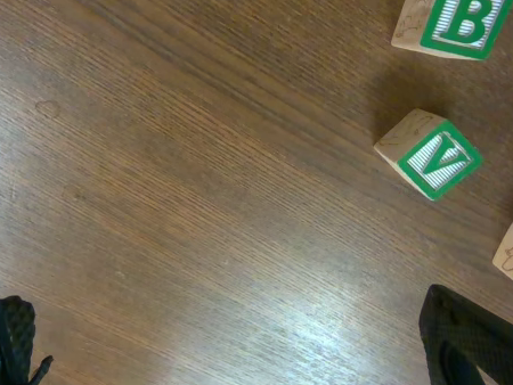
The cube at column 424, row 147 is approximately 0.040 m in width.
